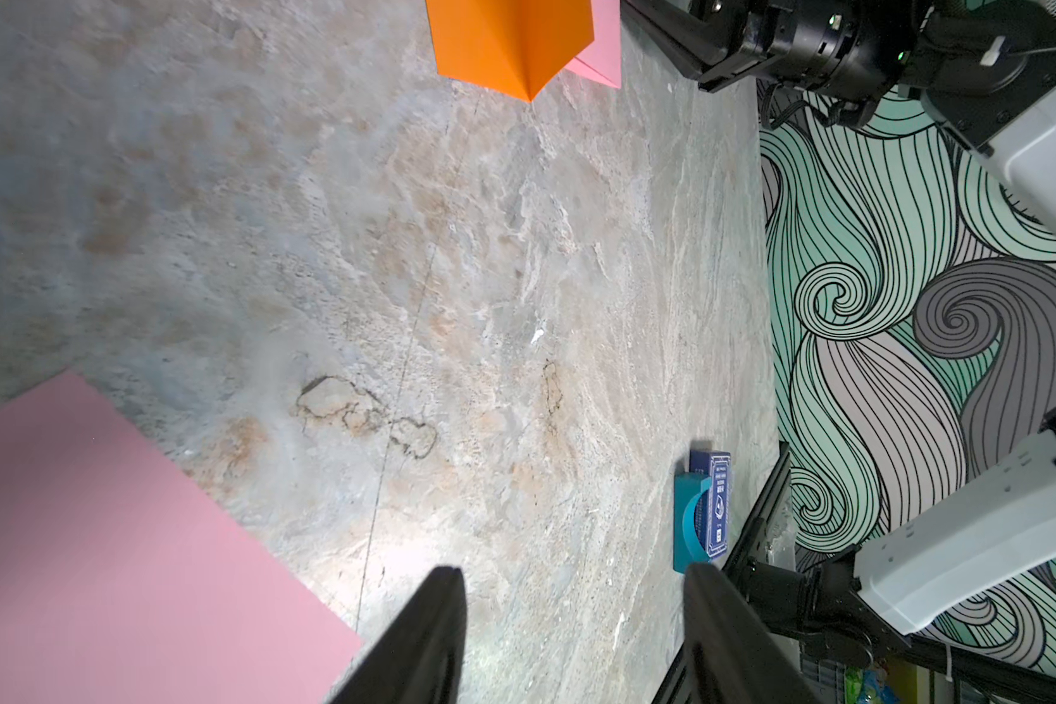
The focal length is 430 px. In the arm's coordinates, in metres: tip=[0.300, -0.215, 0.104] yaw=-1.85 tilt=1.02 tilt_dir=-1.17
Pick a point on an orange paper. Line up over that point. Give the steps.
Orange paper: pixel (512, 24)
Going straight down, the gripper lands at: (359, 507)
Offset right in the image ≈ 0.063 m
Offset up in the image ≈ 0.217 m
Image right, in the arm's axes = (cos(yaw), sin(yaw)) = (cos(-1.85), sin(-1.85)) = (-0.276, -0.961)
Image up, in the arm's axes = (-sin(yaw), cos(yaw)) = (0.961, -0.276)
Move = offset right × image right + offset up × image up = 0.063 × (-0.276, -0.961) + 0.217 × (0.961, -0.276) = (0.191, -0.120) m
Goal = tip + move = (0.300, -0.215) + (0.191, -0.120) = (0.491, -0.335) m
Distance to move = √(0.191² + (-0.120)²) = 0.226 m
Lined up to begin with (within 0.02 m)? 0.226 ≥ 0.02, so no
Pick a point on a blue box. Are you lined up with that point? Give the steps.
Blue box: pixel (710, 462)
Going straight down, the gripper lands at: (359, 507)
Offset right in the image ≈ 0.311 m
Offset up in the image ≈ -0.022 m (measured in the arm's xy plane; from this camera angle, the point appears above the landing spot)
Image right, in the arm's axes = (cos(yaw), sin(yaw)) = (cos(-1.85), sin(-1.85)) = (-0.276, -0.961)
Image up, in the arm's axes = (-sin(yaw), cos(yaw)) = (0.961, -0.276)
Move = offset right × image right + offset up × image up = 0.311 × (-0.276, -0.961) + (-0.022) × (0.961, -0.276) = (-0.107, -0.293) m
Goal = tip + move = (0.300, -0.215) + (-0.107, -0.293) = (0.193, -0.508) m
Distance to move = √((-0.107)² + (-0.293)²) = 0.312 m
Lined up (within 0.02 m)? 0.312 ≥ 0.02, so no
